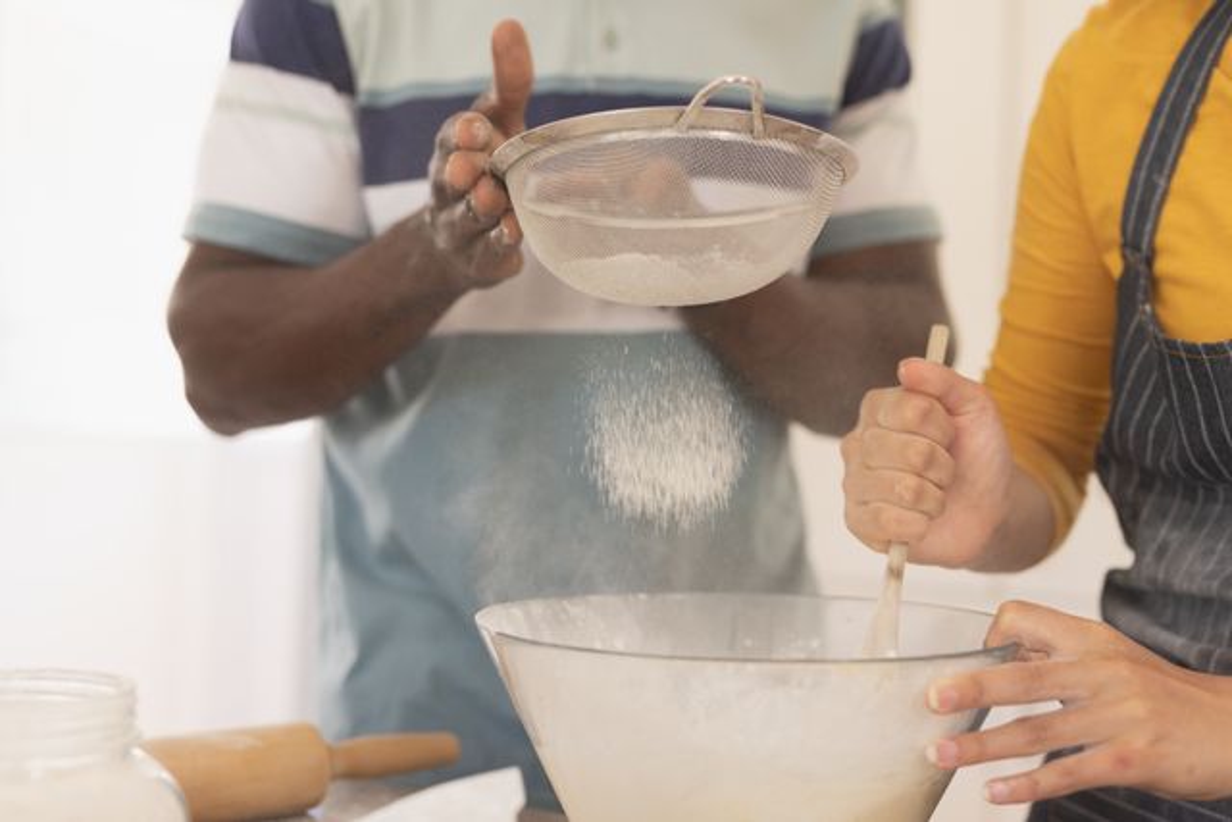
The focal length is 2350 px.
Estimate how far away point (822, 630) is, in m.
1.349
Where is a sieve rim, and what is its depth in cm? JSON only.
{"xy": [665, 126], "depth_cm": 133.9}
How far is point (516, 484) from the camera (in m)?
1.666
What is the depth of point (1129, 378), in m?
1.486
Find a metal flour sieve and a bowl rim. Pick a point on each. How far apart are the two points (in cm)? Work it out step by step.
Metal flour sieve: pixel (672, 197), depth ~ 137.6 cm
Bowl rim: pixel (742, 661), depth ~ 113.8 cm
Difference across the image ~ 24.8 cm
Depth difference = 137.6 - 113.8 = 23.8 cm
Total distance = sqrt(difference across the image**2 + depth difference**2) = sqrt(24.8**2 + 23.8**2) = 34.4 cm
